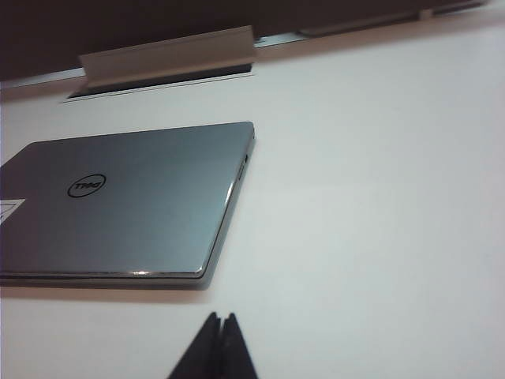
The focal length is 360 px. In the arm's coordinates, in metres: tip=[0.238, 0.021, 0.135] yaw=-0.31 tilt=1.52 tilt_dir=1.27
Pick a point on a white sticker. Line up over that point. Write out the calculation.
White sticker: pixel (8, 205)
Going straight down, the gripper lands: below the image
Gap right in the image ≈ -0.276 m
Gap up in the image ≈ 0.237 m
Image right, in the arm's axes = (cos(yaw), sin(yaw)) = (cos(-0.31), sin(-0.31)) = (0.952, -0.305)
Image up, in the arm's axes = (-sin(yaw), cos(yaw)) = (0.305, 0.952)
Move = gap right × image right + gap up × image up = -0.276 × (0.952, -0.305) + 0.237 × (0.305, 0.952) = (-0.190, 0.310) m
New position = tip + move = (0.238, 0.021) + (-0.190, 0.310) = (0.048, 0.331) m
Length of the move = √((-0.190)² + 0.310²) = 0.364 m
Lined up before moving (within 0.02 m)? 0.364 ≥ 0.02, so no
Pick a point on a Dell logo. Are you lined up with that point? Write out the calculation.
Dell logo: pixel (88, 185)
Going straight down, the gripper lands: below the image
Gap right in the image ≈ -0.193 m
Gap up in the image ≈ 0.254 m
Image right, in the arm's axes = (cos(yaw), sin(yaw)) = (cos(-0.31), sin(-0.31)) = (0.952, -0.305)
Image up, in the arm's axes = (-sin(yaw), cos(yaw)) = (0.305, 0.952)
Move = gap right × image right + gap up × image up = -0.193 × (0.952, -0.305) + 0.254 × (0.305, 0.952) = (-0.106, 0.301) m
New position = tip + move = (0.238, 0.021) + (-0.106, 0.301) = (0.132, 0.322) m
Length of the move = √((-0.106)² + 0.301²) = 0.319 m
Lined up (within 0.02 m)? 0.319 ≥ 0.02, so no
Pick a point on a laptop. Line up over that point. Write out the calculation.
Laptop: pixel (125, 209)
Going straight down, the gripper lands: below the image
Gap right in the image ≈ -0.135 m
Gap up in the image ≈ 0.203 m
Image right, in the arm's axes = (cos(yaw), sin(yaw)) = (cos(-0.31), sin(-0.31)) = (0.952, -0.305)
Image up, in the arm's axes = (-sin(yaw), cos(yaw)) = (0.305, 0.952)
Move = gap right × image right + gap up × image up = -0.135 × (0.952, -0.305) + 0.203 × (0.305, 0.952) = (-0.067, 0.234) m
New position = tip + move = (0.238, 0.021) + (-0.067, 0.234) = (0.171, 0.255) m
Length of the move = √((-0.067)² + 0.234²) = 0.243 m
Lined up before moving (within 0.02 m)? 0.243 ≥ 0.02, so no
